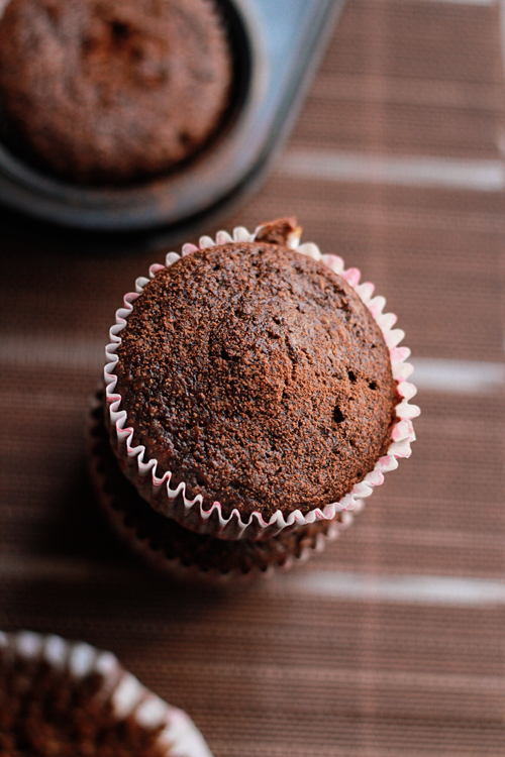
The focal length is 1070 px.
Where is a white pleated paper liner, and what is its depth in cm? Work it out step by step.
Position in the image: (213, 512)
Opposite edges: (131, 478), (407, 348)
Size in the image = sqrt((407 - 131)^2 + (478 - 348)^2) = 305 px
True size: about 6.7 cm
Depth = focal length * true size / size in the image = 1070 * 6.7 / 305 = 23.5 cm
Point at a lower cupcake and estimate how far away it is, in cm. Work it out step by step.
Position in the image: (186, 541)
Opposite edges: (95, 489), (303, 561)
Size in the image = sqrt((303 - 95)^2 + (561 - 489)^2) = 220 px
True size: about 5.6 cm
Depth = focal length * true size / size in the image = 1070 * 5.6 / 220 = 27.2 cm
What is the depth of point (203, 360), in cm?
22.8
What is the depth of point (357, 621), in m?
0.296
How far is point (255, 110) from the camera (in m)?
0.302
